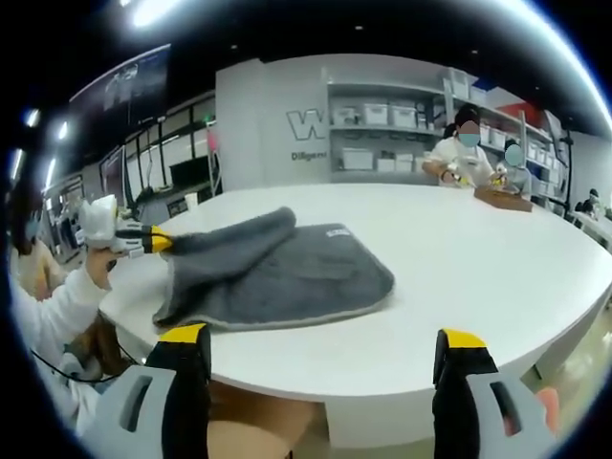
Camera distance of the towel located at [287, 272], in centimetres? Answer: 34.3 cm.
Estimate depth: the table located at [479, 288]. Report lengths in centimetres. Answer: 25.5 cm.
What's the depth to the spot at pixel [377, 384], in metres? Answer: 0.154 m.
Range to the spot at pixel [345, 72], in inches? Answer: 84.8 in.
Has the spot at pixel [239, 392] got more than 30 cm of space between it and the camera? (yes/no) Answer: No.
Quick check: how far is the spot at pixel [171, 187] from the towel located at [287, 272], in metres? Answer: 2.857 m.
